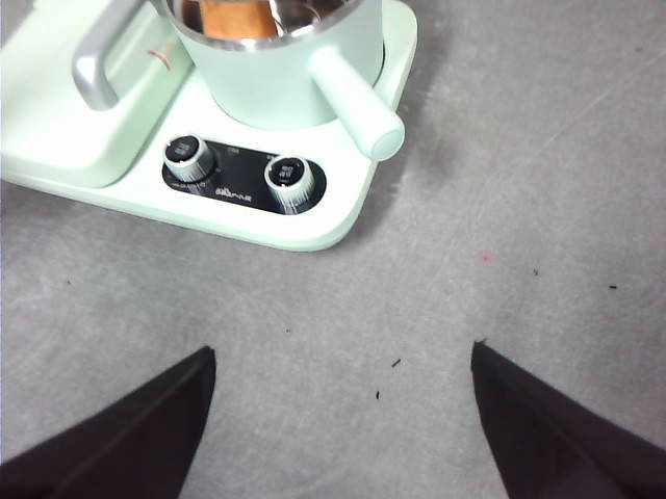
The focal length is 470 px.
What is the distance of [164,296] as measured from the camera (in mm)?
381

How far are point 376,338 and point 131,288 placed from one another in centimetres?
20.6

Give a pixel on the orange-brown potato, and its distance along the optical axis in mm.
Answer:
(234, 16), 326 mm

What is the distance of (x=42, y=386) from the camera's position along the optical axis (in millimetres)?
360

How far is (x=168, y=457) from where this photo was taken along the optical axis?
97mm

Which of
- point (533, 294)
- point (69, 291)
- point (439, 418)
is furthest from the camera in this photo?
point (69, 291)

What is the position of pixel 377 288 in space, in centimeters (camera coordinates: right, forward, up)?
(2.8, 36.2, -3.1)

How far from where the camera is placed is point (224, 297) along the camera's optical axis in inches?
14.75

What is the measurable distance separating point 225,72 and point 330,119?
8.5 centimetres

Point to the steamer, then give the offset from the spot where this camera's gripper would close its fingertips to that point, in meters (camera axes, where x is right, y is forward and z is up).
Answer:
[285,77], offset (-0.039, 0.198, 0.146)

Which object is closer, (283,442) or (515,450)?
(515,450)

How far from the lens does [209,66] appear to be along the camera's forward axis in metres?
0.332

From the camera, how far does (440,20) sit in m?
0.486

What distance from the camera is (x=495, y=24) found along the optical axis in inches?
18.63

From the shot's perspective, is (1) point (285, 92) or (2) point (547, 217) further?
(2) point (547, 217)

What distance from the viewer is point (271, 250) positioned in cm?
39.0

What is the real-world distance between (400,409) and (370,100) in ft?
0.672

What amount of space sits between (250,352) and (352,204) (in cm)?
13.5

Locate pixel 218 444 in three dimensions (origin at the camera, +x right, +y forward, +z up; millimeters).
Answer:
(-85, 324, -135)
